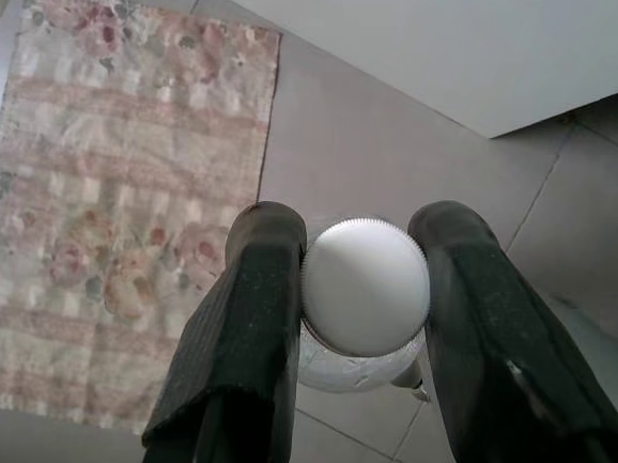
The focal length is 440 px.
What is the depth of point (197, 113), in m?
0.628
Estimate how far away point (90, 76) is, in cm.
61.9
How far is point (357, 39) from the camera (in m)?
0.528
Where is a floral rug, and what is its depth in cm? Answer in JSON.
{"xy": [122, 165], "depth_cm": 62.8}
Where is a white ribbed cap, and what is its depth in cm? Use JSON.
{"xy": [365, 282], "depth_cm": 8.1}
